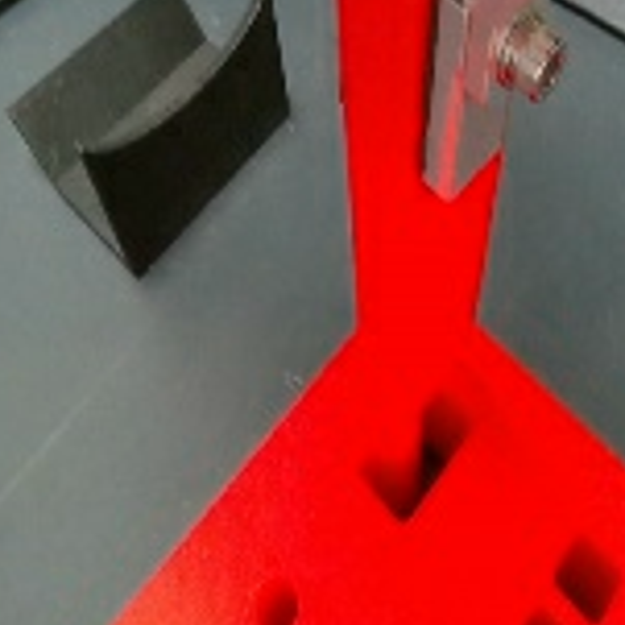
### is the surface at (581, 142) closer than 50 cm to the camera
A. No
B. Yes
B

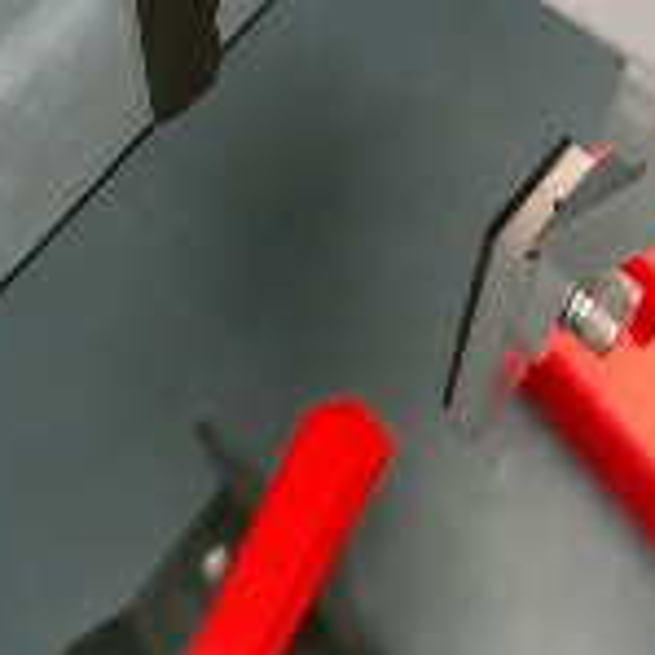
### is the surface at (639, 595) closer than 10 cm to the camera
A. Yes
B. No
B

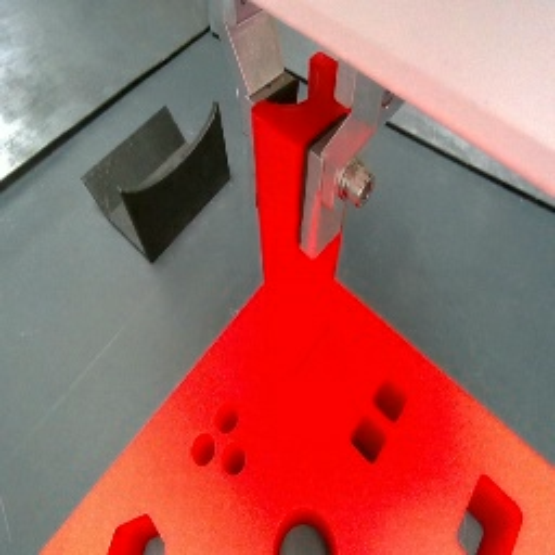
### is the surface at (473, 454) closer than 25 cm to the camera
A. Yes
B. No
A

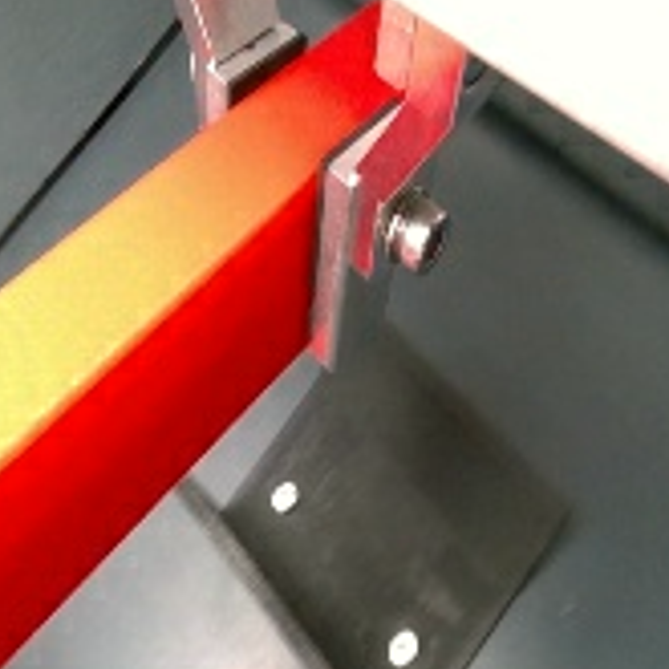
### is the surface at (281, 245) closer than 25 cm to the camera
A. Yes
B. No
A

